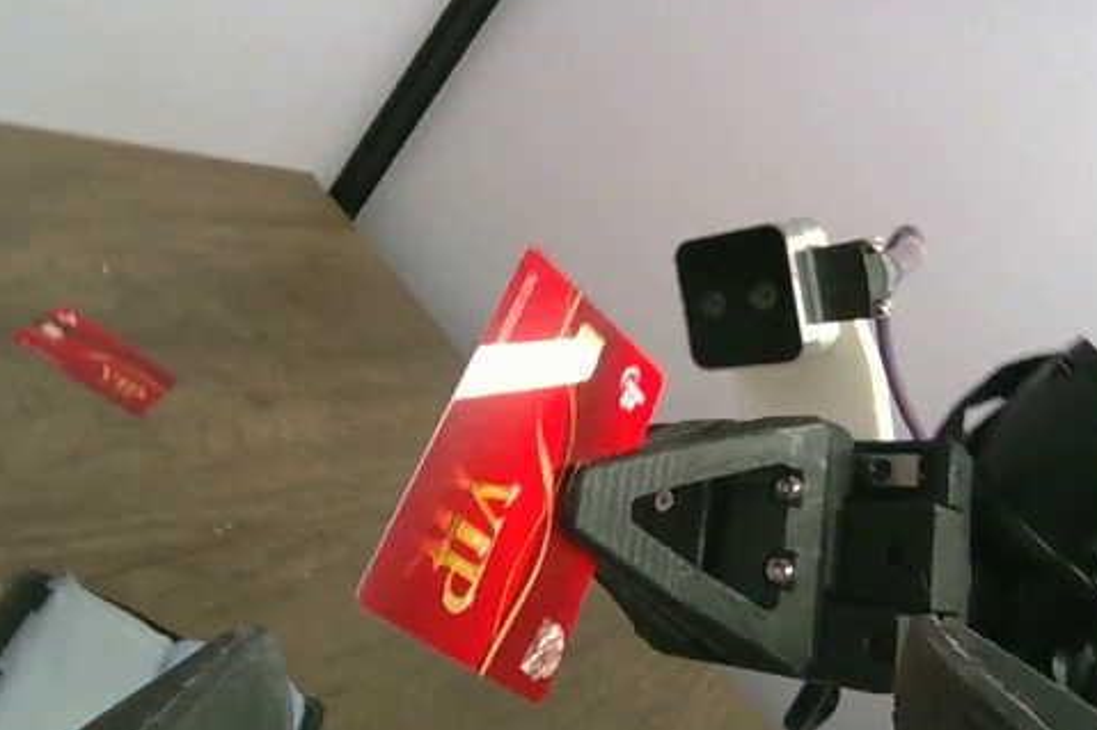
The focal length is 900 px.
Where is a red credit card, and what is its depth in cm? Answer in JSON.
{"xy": [475, 573], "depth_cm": 17.8}
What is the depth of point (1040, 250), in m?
0.656
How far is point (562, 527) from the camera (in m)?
0.195
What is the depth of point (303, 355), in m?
0.688
